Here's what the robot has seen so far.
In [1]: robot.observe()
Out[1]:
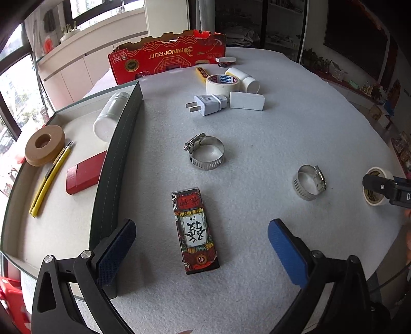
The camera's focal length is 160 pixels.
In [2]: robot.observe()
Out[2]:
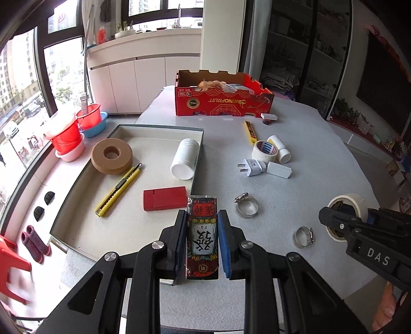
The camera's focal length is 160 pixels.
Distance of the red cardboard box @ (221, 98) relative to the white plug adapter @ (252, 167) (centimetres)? 23.2
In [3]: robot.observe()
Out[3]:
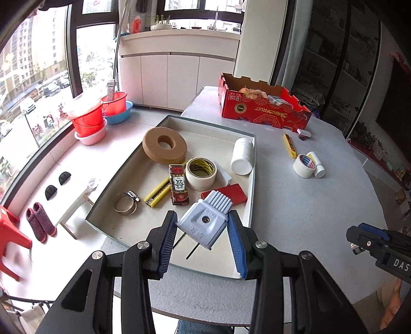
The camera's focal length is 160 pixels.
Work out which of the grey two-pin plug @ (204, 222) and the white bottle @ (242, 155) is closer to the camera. grey two-pin plug
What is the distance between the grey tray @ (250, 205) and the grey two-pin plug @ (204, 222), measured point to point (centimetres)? 11.9
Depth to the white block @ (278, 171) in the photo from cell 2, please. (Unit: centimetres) 28.5
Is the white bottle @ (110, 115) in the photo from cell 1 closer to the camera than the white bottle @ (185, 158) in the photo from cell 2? Yes
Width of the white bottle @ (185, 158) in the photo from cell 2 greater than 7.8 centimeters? No
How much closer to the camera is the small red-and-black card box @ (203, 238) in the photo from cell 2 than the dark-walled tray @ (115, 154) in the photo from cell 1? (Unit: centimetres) 2.6
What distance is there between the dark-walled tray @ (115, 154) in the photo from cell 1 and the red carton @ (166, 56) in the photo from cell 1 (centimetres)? 30.5
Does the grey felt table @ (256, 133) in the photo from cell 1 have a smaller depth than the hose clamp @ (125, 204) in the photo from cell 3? Yes
